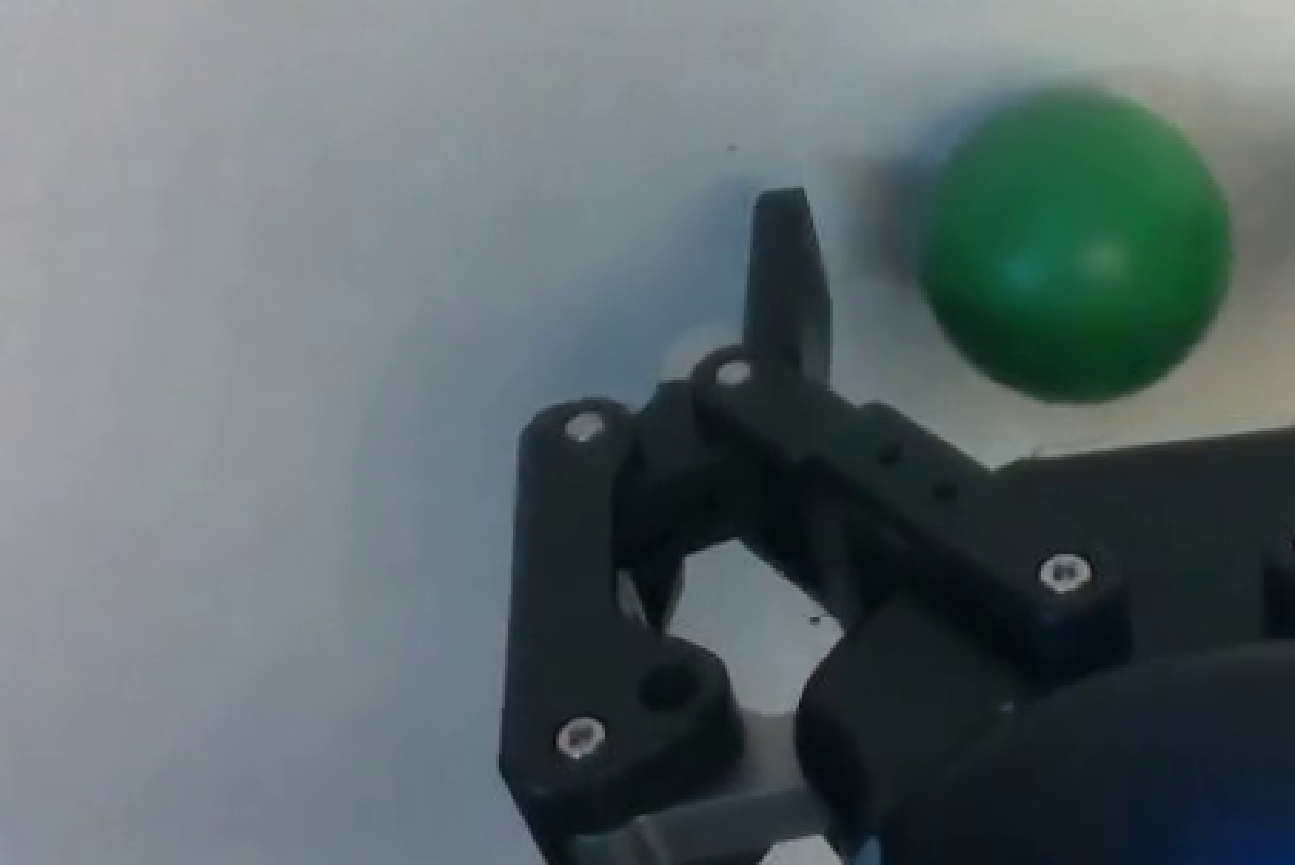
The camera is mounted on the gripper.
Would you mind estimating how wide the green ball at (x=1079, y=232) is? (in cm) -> ~4 cm.
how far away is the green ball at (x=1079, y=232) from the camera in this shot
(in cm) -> ~22 cm.
